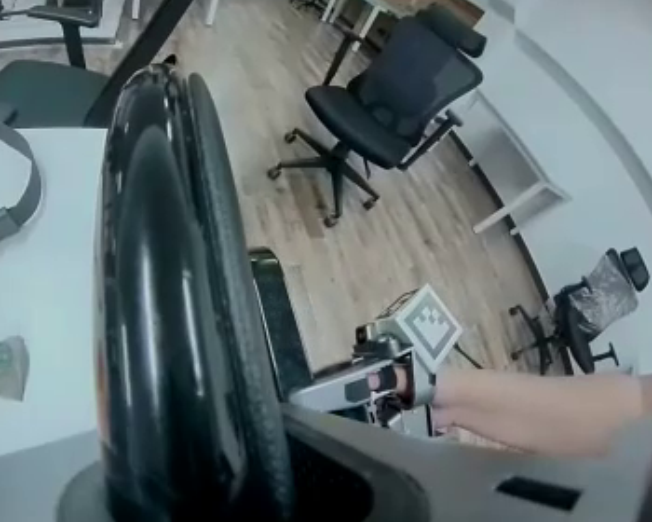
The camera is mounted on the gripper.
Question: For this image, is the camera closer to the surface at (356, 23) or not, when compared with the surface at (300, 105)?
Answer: no

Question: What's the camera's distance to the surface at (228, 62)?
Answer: around 1.86 meters

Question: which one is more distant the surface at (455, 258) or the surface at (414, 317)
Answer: the surface at (455, 258)

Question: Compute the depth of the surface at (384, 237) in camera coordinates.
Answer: around 1.71 meters

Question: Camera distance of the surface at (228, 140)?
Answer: around 1.42 meters

